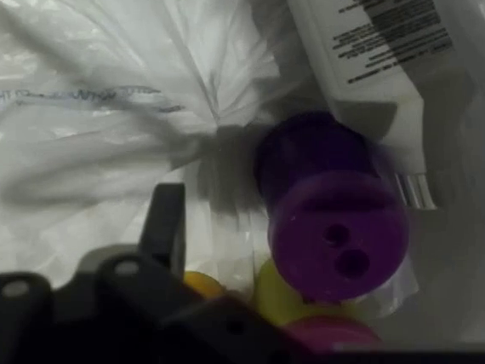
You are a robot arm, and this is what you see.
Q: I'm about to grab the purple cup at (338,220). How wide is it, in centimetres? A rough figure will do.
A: 4 cm.
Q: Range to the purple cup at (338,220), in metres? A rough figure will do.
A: 0.20 m.
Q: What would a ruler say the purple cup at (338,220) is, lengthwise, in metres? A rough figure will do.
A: 0.07 m.
